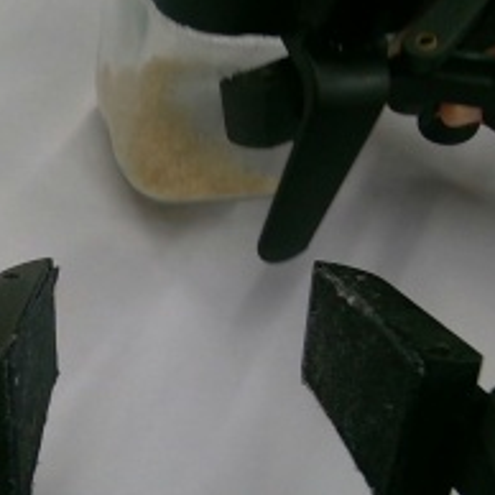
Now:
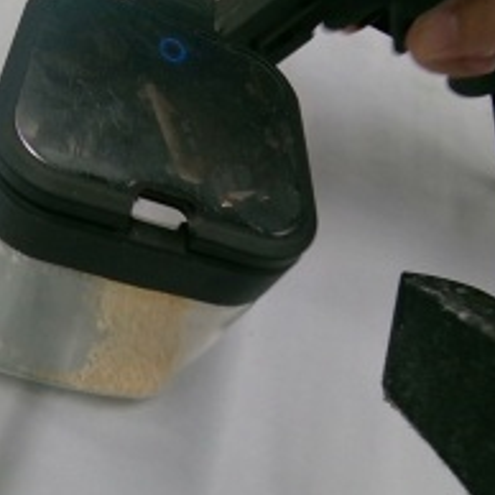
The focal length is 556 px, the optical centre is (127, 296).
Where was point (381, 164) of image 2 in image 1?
out of view
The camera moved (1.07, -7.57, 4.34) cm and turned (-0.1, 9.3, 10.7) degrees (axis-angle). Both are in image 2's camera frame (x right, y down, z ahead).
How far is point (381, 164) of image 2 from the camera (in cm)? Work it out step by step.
Match in image 1: out of view, so can't triangulate
Depth by eye ≈ 30.1 cm
